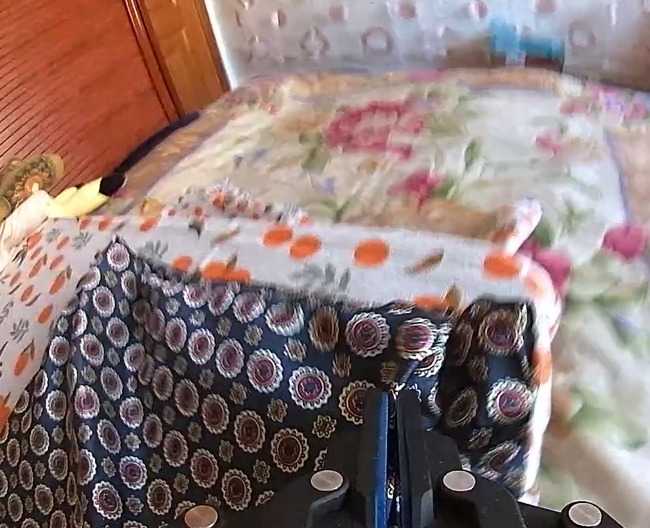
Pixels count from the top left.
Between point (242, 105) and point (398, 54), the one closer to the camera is point (242, 105).
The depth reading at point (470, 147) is 89.7 centimeters.
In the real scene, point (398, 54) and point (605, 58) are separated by 97.3 centimeters, point to point.
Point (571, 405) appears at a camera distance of 38.3 centimeters.
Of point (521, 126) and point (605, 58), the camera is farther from point (605, 58).
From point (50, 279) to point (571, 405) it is 55.2 centimeters.
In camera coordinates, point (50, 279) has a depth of 33.6 centimeters.
